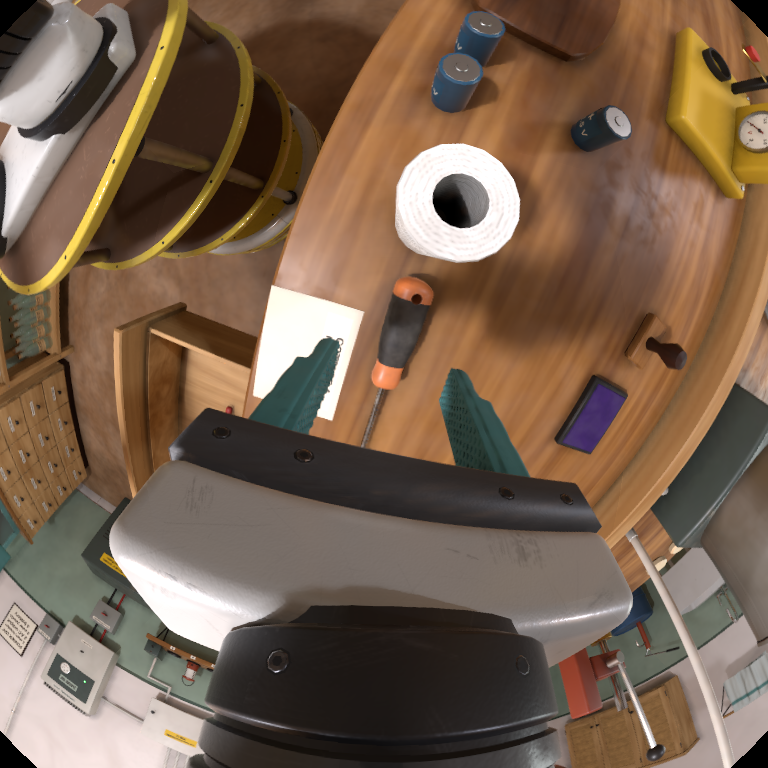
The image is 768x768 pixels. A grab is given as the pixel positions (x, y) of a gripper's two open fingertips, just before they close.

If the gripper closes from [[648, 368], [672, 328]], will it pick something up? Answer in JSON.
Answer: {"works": true}

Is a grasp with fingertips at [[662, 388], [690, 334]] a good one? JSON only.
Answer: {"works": false, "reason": "misses"}

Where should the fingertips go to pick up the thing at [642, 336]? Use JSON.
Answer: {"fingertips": [[647, 367], [675, 334]]}

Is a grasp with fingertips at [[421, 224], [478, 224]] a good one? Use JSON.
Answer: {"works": false, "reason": "too_narrow"}

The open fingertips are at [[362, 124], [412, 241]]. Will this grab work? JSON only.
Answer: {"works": false, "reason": "finger_hits_object"}

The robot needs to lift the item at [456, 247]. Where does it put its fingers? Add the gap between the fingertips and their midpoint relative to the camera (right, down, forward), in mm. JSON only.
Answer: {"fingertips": [[403, 153], [492, 266]], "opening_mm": 83, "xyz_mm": [37, -98, 153]}

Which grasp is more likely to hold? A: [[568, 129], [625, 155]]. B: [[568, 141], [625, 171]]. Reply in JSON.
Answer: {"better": "A", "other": "slips"}

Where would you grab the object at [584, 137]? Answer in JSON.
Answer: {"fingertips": [[582, 104], [614, 155]]}

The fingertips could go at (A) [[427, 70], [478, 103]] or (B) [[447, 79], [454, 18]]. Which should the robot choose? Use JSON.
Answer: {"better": "A", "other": "finger_hits_object"}

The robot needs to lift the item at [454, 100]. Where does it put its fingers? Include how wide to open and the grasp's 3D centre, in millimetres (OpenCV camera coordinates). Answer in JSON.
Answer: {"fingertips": [[421, 74], [486, 97]], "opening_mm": 54, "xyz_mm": [56, -236, 160]}

